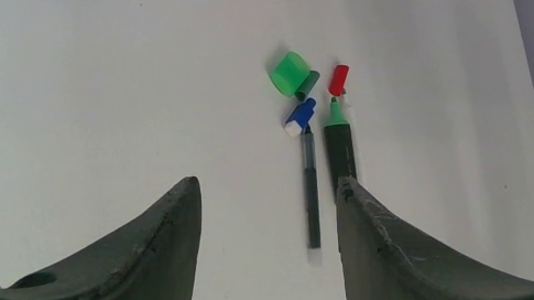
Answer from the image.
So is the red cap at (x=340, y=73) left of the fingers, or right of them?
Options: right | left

right

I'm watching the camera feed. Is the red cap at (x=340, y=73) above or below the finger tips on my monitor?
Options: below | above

above

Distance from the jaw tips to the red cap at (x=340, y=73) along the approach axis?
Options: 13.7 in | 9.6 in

9.6 in

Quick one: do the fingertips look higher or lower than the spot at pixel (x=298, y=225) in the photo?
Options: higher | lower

higher

